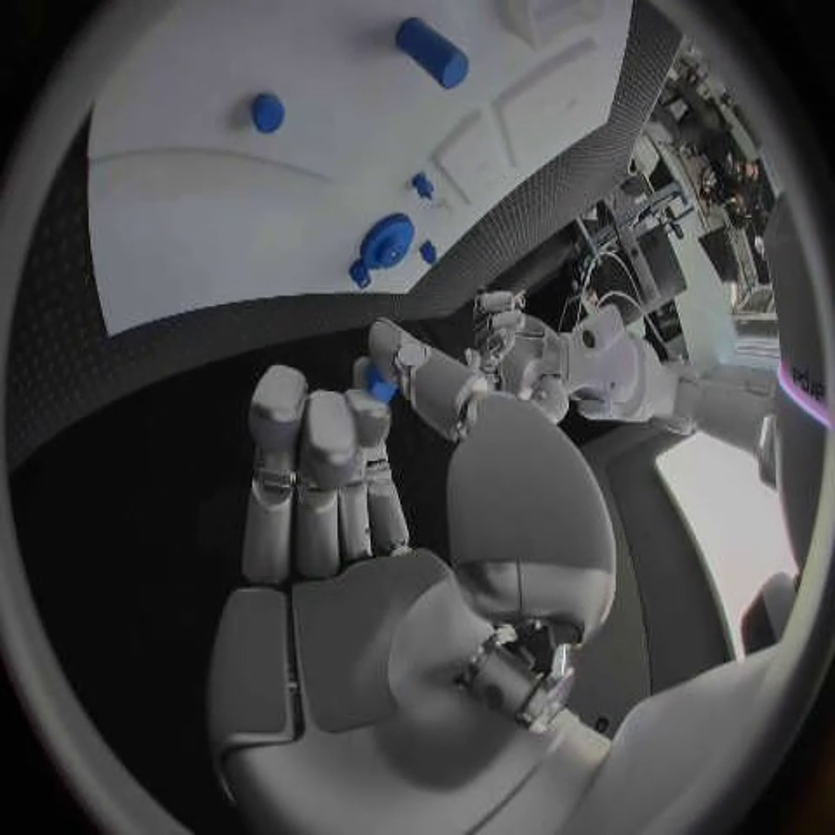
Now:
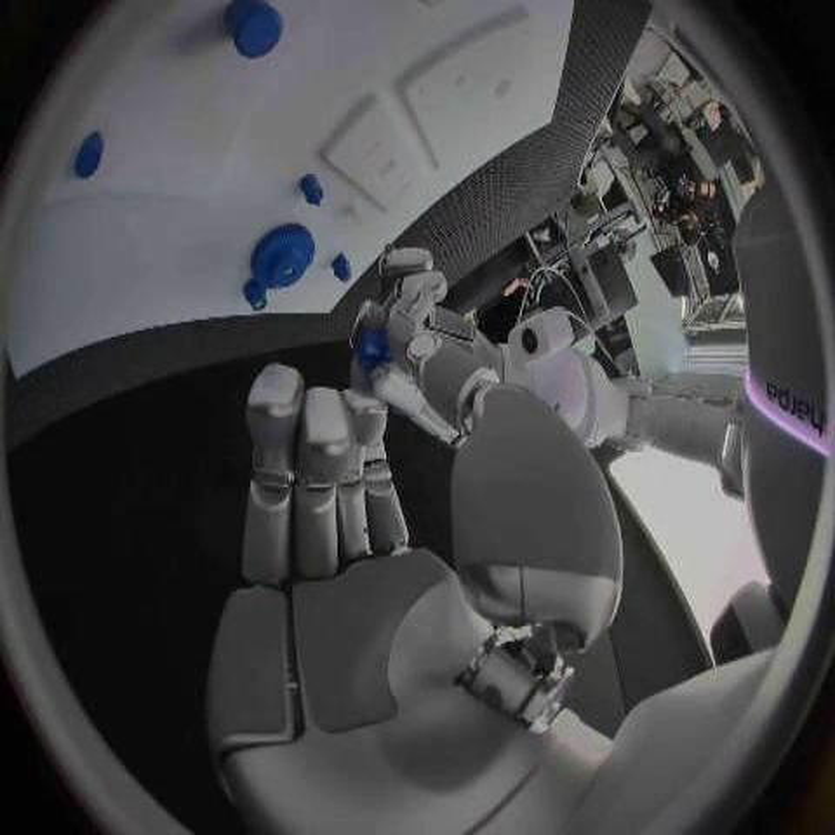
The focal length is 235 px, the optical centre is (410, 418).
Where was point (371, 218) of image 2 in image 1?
[459, 209]
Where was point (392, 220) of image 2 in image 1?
[474, 210]
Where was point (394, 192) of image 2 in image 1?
[479, 188]
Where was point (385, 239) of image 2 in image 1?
[465, 226]
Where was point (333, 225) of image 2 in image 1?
[429, 215]
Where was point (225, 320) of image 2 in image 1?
[325, 297]
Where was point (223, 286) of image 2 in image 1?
[334, 265]
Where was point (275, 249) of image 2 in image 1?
[385, 235]
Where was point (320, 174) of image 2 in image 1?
[429, 173]
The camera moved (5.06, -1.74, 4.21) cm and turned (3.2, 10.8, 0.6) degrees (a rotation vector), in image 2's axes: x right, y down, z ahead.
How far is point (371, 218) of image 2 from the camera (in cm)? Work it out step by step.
Same point in image 1: (459, 209)
Lens distortion: too large to triangulate
Depth by eye: about 21.8 cm
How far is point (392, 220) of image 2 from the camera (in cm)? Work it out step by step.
Same point in image 1: (474, 210)
Lens distortion: too large to triangulate
Depth by eye: about 24.2 cm
